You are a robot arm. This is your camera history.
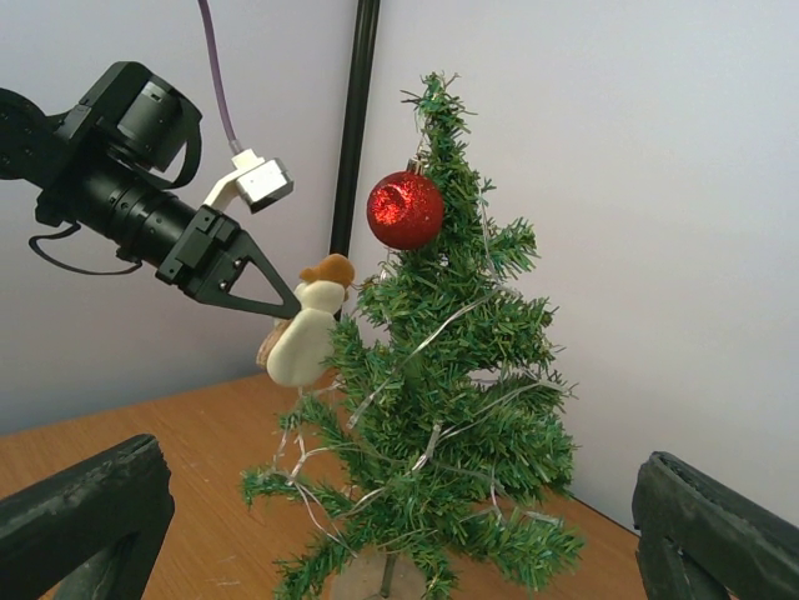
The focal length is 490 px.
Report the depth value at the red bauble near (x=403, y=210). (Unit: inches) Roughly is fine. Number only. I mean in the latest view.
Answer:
11
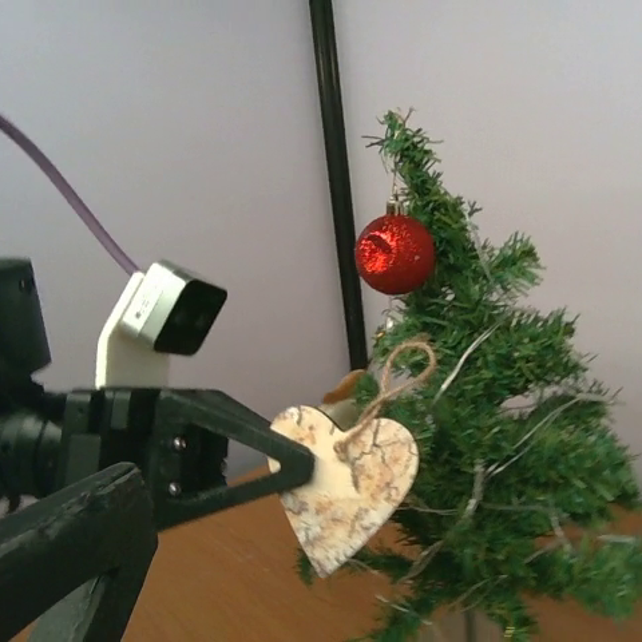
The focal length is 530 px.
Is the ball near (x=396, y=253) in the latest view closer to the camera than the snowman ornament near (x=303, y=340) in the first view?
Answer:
Yes.
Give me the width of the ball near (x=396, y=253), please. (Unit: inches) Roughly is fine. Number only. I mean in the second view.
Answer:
2
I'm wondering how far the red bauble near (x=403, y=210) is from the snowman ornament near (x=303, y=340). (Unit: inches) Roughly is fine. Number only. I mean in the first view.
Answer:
7
